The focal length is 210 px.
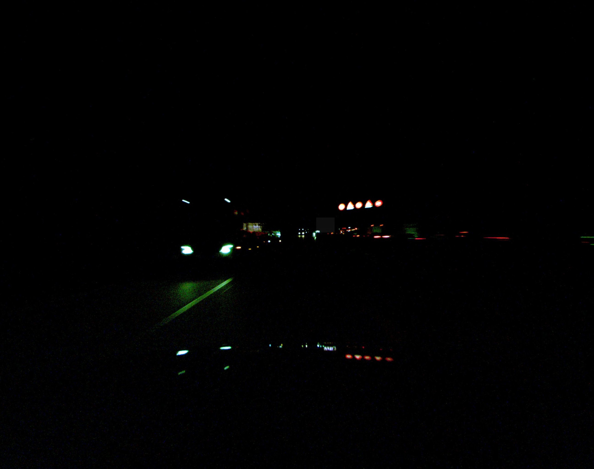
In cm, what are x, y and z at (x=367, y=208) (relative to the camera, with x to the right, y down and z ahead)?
(1442, -581, 4313)

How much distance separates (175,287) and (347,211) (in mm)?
39978

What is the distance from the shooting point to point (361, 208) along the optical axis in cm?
4348

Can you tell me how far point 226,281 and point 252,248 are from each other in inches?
217

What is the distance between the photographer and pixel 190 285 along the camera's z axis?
23.5 ft

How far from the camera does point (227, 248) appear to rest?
31.3 ft

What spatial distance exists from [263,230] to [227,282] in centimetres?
945

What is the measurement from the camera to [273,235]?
2163 centimetres

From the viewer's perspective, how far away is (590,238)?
5.58 metres

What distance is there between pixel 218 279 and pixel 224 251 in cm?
173

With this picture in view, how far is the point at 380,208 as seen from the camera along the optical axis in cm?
4310

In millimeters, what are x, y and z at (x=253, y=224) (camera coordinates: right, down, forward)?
(-2840, -781, 13263)

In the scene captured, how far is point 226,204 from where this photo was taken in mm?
9668

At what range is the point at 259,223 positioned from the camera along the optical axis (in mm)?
15245

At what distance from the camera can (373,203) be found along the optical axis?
4259cm

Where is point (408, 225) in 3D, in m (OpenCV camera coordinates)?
(15.58, -1.54, 29.33)
